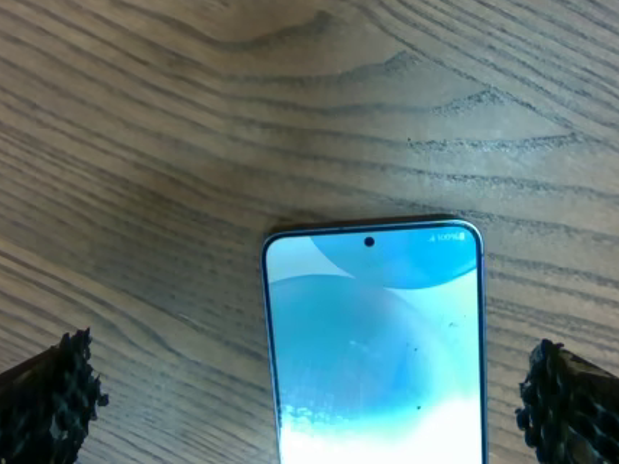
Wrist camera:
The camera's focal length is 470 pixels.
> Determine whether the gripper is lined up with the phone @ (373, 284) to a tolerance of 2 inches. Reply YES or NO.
YES
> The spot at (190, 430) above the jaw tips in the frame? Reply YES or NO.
NO
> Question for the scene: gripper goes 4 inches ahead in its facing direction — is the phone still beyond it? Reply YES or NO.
NO
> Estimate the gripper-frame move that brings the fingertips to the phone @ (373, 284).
right 0.8 inches, then down 1.0 inches, then forward 2.5 inches
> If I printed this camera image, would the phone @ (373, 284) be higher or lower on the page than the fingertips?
higher
